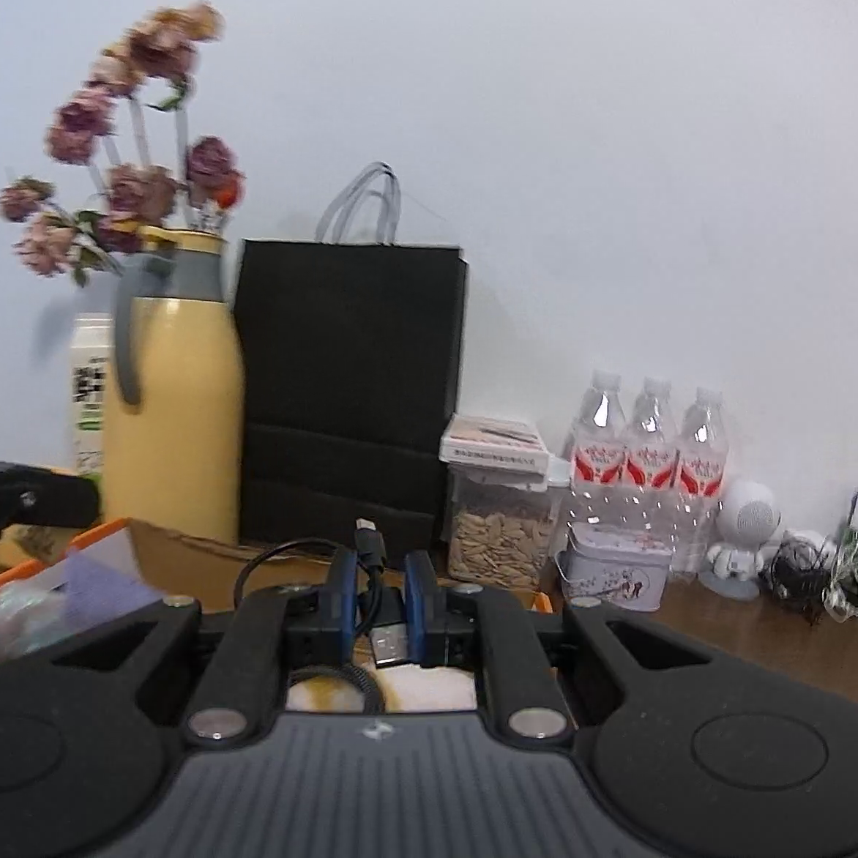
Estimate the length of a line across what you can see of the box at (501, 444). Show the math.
True size ≈ 9.6 cm
Edge pixels: (442, 436), (548, 452)
Size in the image = √((548 − 442)² + (452 − 436)²) = 107 px
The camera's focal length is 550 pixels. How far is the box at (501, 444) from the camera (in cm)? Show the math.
Distance = focal length × true size ÷ size in the image = 550 × 9.6 ÷ 107 = 49.3 cm
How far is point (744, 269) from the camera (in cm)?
52.2
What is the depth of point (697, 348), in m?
0.553
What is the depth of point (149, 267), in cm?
41.4
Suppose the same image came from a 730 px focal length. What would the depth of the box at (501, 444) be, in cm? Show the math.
Distance = focal length × true size ÷ size in the image = 730 × 9.6 ÷ 107 = 65.5 cm
